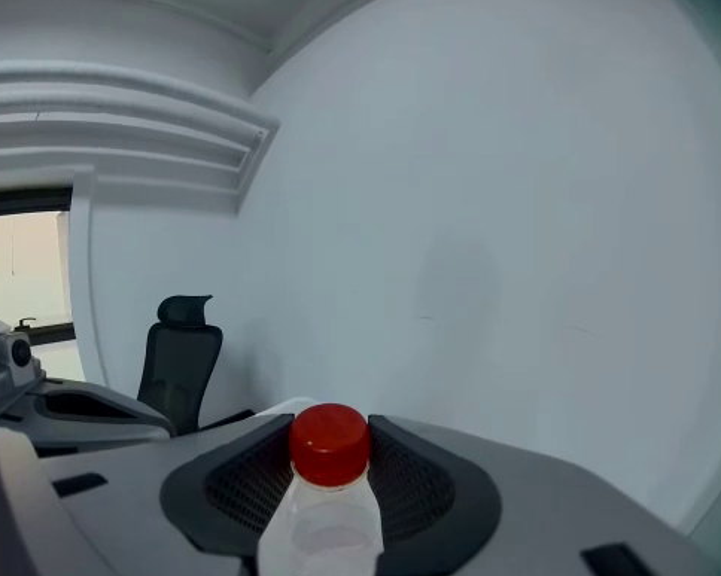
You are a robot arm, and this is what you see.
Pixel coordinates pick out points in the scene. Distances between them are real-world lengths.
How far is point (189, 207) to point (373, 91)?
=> My estimate is 1.223 m.
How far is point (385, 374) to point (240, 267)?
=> My estimate is 1.177 m.
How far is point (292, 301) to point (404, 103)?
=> My estimate is 0.972 m.
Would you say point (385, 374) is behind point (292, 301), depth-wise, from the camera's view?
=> Nope.
